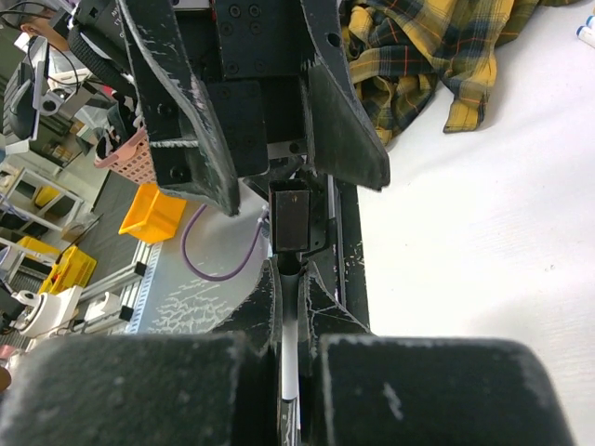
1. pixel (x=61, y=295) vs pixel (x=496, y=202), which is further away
Pixel (x=61, y=295).
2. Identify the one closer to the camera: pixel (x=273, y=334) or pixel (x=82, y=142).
Pixel (x=273, y=334).
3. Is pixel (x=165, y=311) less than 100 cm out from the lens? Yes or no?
Yes.
